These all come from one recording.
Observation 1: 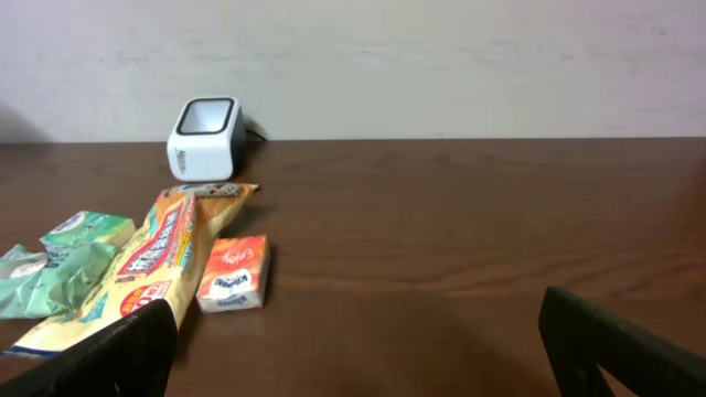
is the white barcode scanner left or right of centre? left
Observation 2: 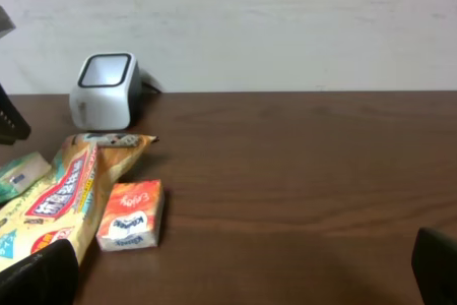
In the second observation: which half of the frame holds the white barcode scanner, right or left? left
